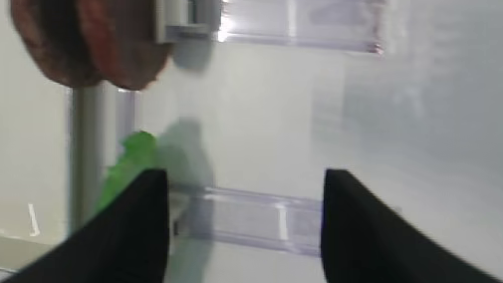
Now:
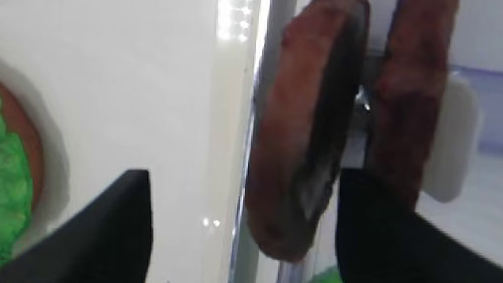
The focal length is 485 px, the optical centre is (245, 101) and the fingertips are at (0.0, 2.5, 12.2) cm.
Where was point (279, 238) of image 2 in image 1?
[35, 47]
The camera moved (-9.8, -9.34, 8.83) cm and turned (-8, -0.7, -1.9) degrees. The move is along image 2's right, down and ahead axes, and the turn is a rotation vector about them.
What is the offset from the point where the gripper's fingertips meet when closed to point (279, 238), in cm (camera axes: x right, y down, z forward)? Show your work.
Same point in image 1: (35, 47)
Lens distortion: small
Without the rotation = (35, 47) rotated by (8, 0.7, 1.9) degrees = (40, -30)
Disparity in y = -30 − 238 = -268 px
Pixels from centre = -30 − 101 = -131 px
Depth = (focal length × move down − pixels from centre × move ahead) / disparity = (485 × (-9.34) − (-131) × 8.83) / (-268) = (-4529.9 − (-1156.73)) / (-268) = -3373.17 / (-268) = 12.6 cm
Right of the camera = (x − centre x) × depth / focal length = (279 − 245) × 12.6 / 485 = 0.9 cm
Down from the camera = (y − centre y) × depth / focal length = (238 − 101) × 12.6 / 485 = 3.6 cm
Offset = (right, down, depth) − fingertips = (0.9, 3.6, 12.6) − (0.0, 2.5, 12.2) = (0.9, 1.1, 0.4) cm
If I closed now, would that point be between the fingertips? maybe
